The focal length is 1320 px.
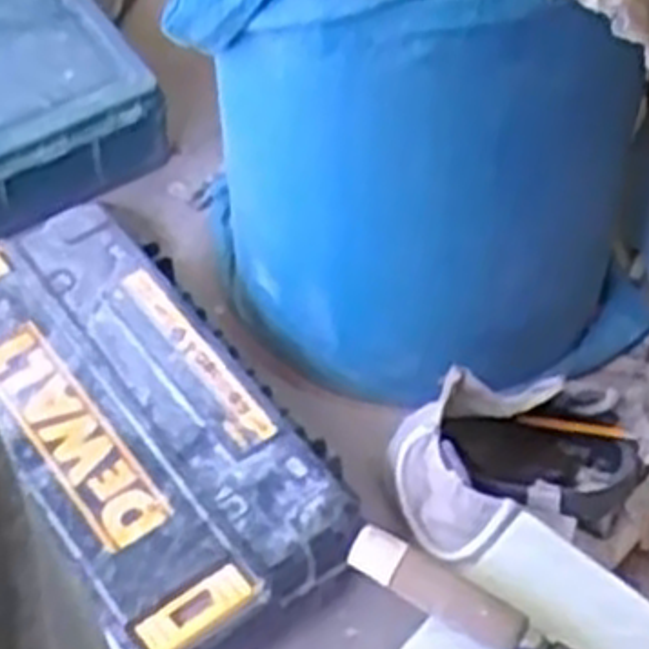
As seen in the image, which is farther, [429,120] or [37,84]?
[37,84]

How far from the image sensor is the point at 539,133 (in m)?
0.978

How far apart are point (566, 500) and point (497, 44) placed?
36.1cm

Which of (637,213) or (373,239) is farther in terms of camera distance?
(637,213)

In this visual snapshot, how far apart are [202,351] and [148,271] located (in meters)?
0.105

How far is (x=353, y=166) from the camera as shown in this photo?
3.277 ft

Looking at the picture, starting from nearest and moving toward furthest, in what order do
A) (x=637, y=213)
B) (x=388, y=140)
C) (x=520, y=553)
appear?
(x=520, y=553) → (x=388, y=140) → (x=637, y=213)

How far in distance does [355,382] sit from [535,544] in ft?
1.508

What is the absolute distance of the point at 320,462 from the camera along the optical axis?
3.524 ft

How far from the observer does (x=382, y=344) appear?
117.2 centimetres

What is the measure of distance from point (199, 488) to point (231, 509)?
3.4 cm

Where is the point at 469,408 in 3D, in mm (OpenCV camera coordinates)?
(120, 68, 1083)

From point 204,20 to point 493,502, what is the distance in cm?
41.7

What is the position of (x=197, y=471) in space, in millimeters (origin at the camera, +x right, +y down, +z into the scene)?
(-101, 117, 1073)

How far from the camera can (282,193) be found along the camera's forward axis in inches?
42.33

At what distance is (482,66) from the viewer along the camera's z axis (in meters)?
0.908

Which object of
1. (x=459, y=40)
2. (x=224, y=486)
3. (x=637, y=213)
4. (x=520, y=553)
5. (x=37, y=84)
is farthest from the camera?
(x=37, y=84)

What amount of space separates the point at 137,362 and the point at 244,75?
28.1 centimetres

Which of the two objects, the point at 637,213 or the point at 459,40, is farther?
the point at 637,213

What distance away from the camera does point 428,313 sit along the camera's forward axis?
1.141 m

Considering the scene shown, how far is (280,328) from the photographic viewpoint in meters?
1.229

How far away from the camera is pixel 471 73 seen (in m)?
0.915

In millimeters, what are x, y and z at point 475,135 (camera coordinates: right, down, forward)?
(113, -142, 976)
